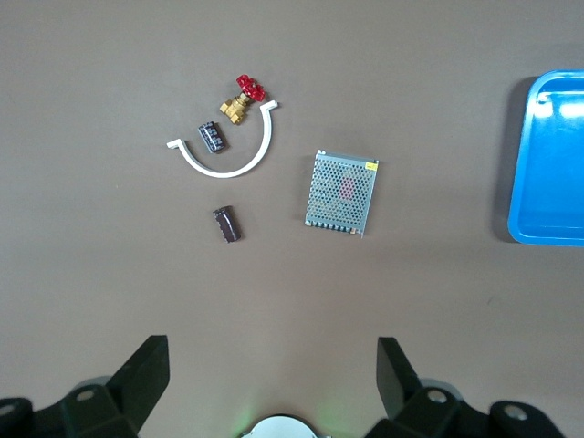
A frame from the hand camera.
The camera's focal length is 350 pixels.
greater camera distance (the point at <157, 337>, the dark cylinder near <228, 224>) = The dark cylinder near <228, 224>
sensor-to-point at <185, 218> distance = 647mm
deeper of the point at <242, 22> and the point at <234, 258> = The point at <234, 258>
camera range to the point at <315, 339> = 673mm
estimated 3D distance, the dark cylinder near <228, 224> to the point at <157, 337> = 468mm
the point at <418, 189> depth estimate = 596mm
